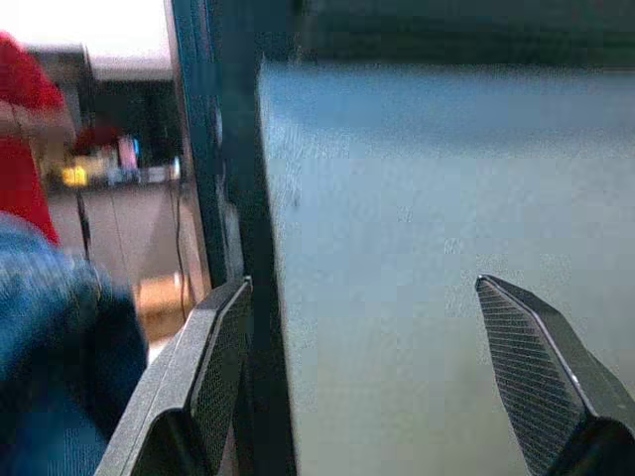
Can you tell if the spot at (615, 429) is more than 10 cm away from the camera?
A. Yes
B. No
B.

